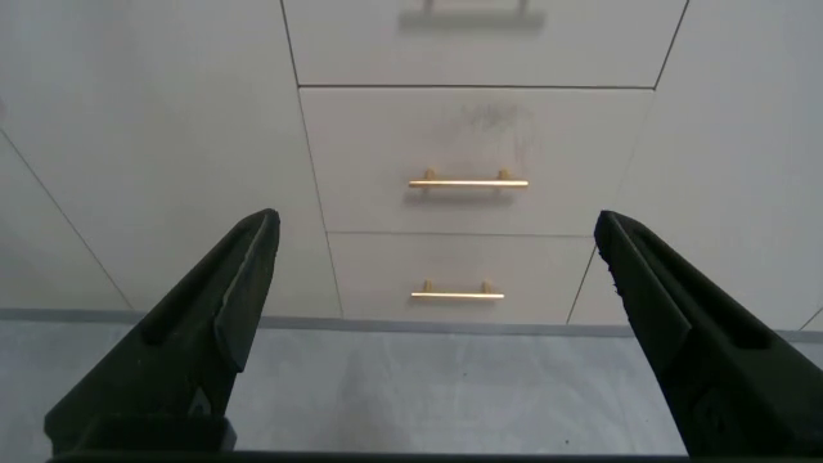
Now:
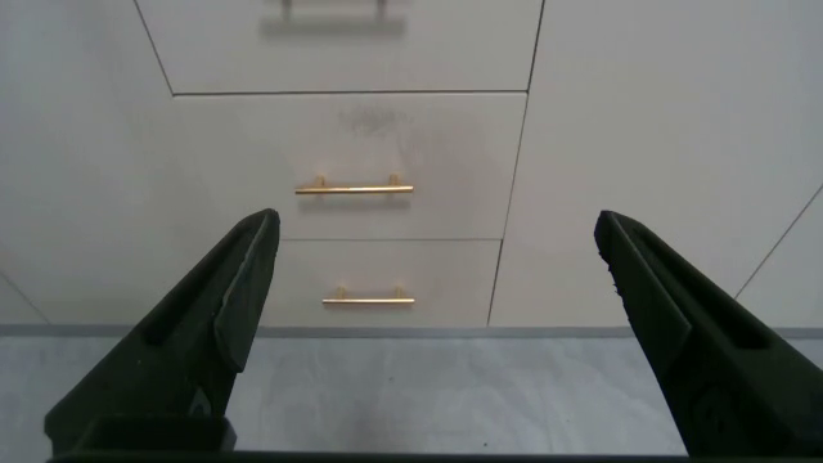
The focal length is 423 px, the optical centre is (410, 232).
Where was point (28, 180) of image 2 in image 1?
[142, 170]
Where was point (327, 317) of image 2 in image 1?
[407, 311]
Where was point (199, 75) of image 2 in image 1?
[331, 68]
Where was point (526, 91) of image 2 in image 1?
[653, 89]
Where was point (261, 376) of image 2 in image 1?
[337, 368]
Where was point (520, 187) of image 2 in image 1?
[627, 184]
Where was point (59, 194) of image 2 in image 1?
[168, 184]
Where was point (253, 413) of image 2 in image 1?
[333, 405]
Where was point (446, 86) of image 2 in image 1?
[574, 83]
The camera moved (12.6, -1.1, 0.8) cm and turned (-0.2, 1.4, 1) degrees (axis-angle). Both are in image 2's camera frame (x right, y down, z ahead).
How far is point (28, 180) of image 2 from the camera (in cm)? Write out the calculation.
In image 1: (142, 170)
Lens distortion: small
Without the rotation = (142, 170) rotated by (0.2, -1.4, -1) degrees = (126, 172)
Disparity in x = 126 - 28 = 98 px
Pixels from centre = 126 - 410 = -284 px
Depth = (focal length * move right - pixels from centre * move ahead) / disparity = (423 * 12.6 - (-284) * 0.8) / 98 = (5329.8 - (-227.2)) / 98 = 5557 / 98 = 56.7 cm
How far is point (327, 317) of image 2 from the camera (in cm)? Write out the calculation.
In image 1: (407, 311)
Lens distortion: small
Without the rotation = (407, 311) rotated by (0.2, -1.4, -1) degrees = (398, 310)
Disparity in x = 398 - 327 = 71 px
Pixels from centre = 398 - 410 = -12 px
Depth = (focal length * move right - pixels from centre * move ahead) / disparity = (423 * 12.6 - (-12) * 0.8) / 71 = (5329.8 - (-9.6)) / 71 = 5339.4 / 71 = 75.2 cm
